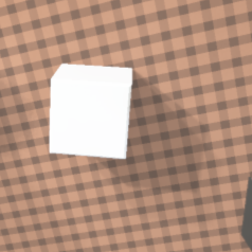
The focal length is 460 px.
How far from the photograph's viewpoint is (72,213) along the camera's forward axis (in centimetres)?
24.3

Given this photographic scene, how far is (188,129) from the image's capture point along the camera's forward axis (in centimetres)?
22.7

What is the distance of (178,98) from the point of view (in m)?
0.222

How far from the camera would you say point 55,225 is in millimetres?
246

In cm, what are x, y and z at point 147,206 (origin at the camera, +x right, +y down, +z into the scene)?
(1.1, 4.1, 24.1)

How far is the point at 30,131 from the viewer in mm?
229

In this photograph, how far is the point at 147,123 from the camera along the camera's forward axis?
0.226 m

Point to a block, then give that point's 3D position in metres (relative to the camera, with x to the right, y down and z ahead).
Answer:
[90,110], at (-0.015, -0.006, 0.190)

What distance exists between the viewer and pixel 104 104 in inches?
7.46

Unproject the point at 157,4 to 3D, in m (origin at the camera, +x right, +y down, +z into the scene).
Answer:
(0.014, -0.054, 0.208)

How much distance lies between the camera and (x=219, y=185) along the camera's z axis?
0.236 meters
